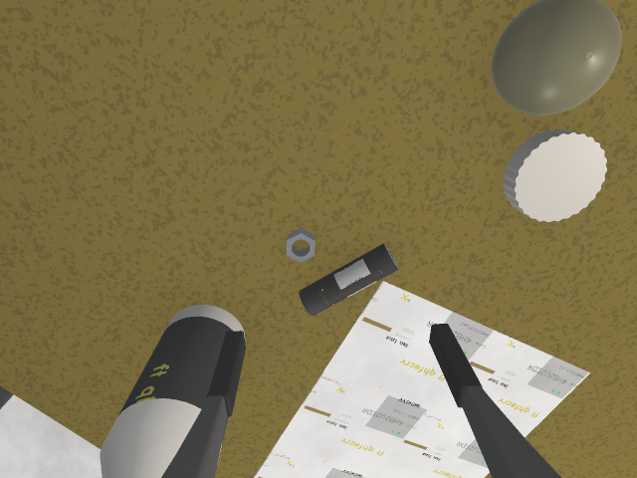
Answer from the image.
> I'd like the distance from the camera to the ball at <555, 55>. [mm] Number only.
171
> Pixel <359, 416> vs the nut at <301, 253>: is the first one farther from the camera? True or false?
true
> what depth is the bottle at <167, 394> at
[mm] Number only.
202
> Would you say pixel <344, 122> sits under 400 millimetres away from the camera? True or false?
true
> In three-dimensional space, how far apart are the nut at <301, 253> and the ball at <555, 55>, in mm? Number only.
178
> Depth reading at the battery at <348, 280>, in mm? Number only.
254
> How far back from the lens is the cap at <554, 174>, in mm? Number only.
233
> Pixel <277, 233> — depth, in mm? Number only.
260
